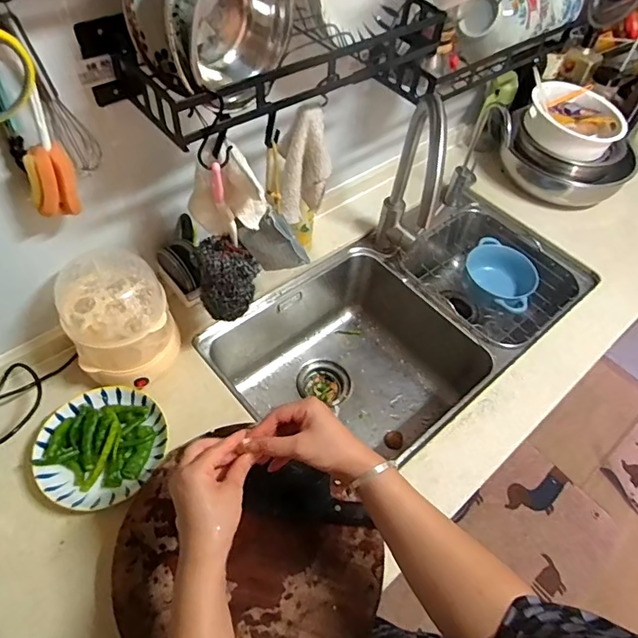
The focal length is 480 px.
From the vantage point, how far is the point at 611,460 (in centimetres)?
159.9

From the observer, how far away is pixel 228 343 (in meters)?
0.879

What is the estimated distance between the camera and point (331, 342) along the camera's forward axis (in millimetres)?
1050

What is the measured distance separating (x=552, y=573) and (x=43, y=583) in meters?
1.339

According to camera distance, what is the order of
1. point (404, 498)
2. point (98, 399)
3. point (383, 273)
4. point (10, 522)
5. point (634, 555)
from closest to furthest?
point (404, 498) < point (10, 522) < point (98, 399) < point (383, 273) < point (634, 555)

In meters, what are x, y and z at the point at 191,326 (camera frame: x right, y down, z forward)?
(-0.218, 0.013, 0.820)

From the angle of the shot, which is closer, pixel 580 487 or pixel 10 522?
pixel 10 522

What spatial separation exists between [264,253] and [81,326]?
0.279m

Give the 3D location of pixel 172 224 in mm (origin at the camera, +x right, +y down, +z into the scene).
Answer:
(-239, -155, 783)

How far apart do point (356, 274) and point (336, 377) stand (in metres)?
0.224

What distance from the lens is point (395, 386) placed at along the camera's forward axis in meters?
1.011

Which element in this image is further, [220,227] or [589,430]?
[589,430]

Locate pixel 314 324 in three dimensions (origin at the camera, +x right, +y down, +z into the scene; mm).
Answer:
(-10, 12, 1083)

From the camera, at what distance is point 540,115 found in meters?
1.009

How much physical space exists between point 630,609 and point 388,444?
99.8 cm

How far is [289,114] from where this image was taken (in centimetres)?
70.0

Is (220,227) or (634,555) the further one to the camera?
(634,555)

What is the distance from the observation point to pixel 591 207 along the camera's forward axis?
109.3cm

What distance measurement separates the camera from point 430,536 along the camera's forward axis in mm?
457

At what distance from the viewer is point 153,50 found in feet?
1.663

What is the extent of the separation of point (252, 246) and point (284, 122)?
0.615ft

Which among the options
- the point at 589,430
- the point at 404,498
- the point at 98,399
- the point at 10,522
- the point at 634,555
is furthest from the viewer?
the point at 589,430

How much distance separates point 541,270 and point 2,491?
102.7 cm
